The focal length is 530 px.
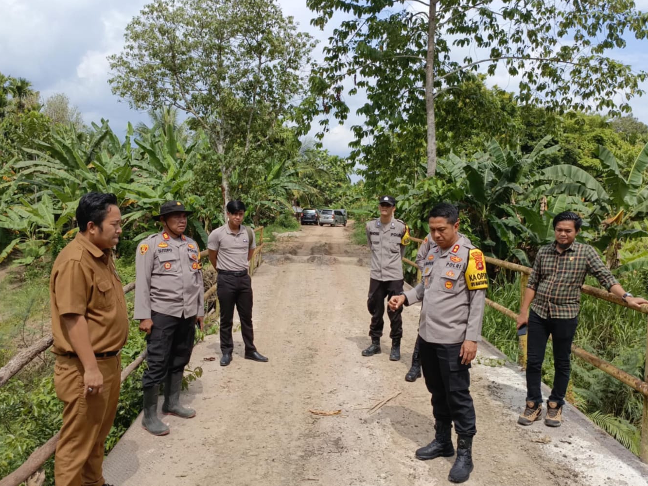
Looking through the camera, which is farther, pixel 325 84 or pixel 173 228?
pixel 325 84

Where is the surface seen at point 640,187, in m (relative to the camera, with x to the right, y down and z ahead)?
(5.66, -0.99, 9.34)

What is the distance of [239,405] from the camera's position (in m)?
4.66

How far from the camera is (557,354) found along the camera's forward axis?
4.02m

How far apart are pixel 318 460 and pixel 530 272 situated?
2310mm

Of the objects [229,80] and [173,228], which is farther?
[229,80]

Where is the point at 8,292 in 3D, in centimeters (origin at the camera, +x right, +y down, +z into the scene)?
(-804, 127, 1367)

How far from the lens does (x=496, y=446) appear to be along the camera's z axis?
381 centimetres

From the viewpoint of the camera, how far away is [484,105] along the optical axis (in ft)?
44.5

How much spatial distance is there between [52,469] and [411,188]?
9949 millimetres

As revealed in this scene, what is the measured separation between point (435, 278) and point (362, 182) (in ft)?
106

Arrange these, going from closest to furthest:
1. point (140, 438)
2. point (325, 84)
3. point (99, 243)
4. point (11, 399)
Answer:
point (99, 243)
point (140, 438)
point (11, 399)
point (325, 84)

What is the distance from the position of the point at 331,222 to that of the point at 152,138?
73.5 feet

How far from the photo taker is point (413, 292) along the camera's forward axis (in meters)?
3.95

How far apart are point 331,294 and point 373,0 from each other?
23.6ft

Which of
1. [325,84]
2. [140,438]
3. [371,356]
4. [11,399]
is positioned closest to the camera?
[140,438]

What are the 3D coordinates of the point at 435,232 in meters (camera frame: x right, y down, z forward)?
(0.74, -0.07, 3.50)

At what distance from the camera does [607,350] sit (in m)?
6.21

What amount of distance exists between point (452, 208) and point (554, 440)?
1.95 metres

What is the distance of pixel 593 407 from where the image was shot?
5.29 meters

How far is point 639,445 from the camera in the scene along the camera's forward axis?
12.8 feet

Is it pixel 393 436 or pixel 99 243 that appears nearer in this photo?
pixel 99 243

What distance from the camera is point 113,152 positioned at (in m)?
16.9
